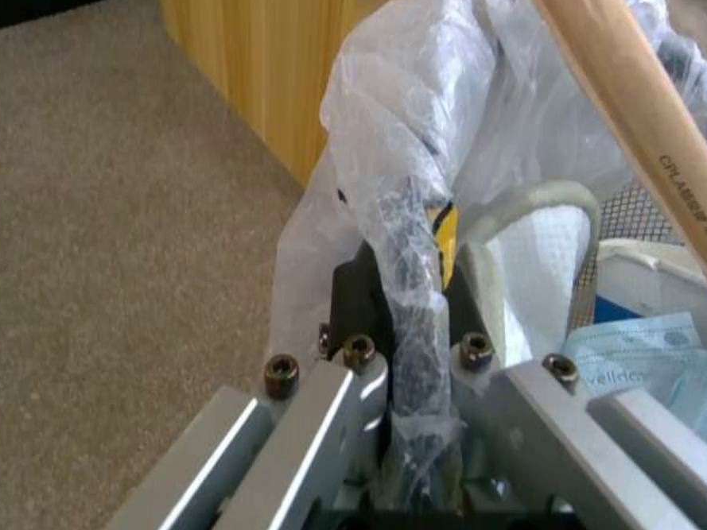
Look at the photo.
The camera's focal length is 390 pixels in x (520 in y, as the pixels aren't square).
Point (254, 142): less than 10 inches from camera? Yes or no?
no
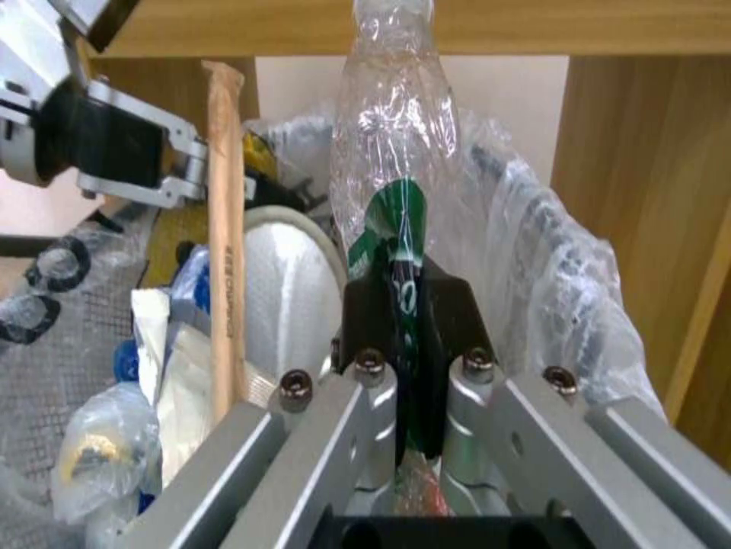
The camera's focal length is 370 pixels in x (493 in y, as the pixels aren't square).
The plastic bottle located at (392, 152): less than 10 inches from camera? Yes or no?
yes
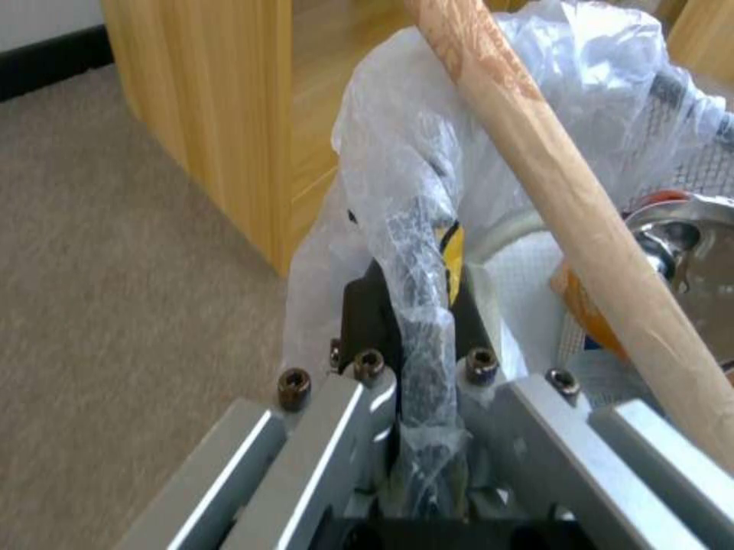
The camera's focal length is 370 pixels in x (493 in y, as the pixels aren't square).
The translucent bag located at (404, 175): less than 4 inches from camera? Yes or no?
no
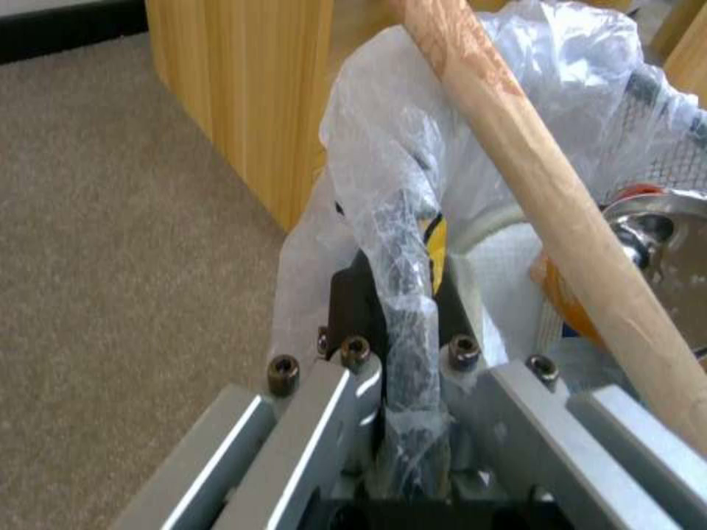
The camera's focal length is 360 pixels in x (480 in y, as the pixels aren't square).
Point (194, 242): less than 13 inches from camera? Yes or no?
no
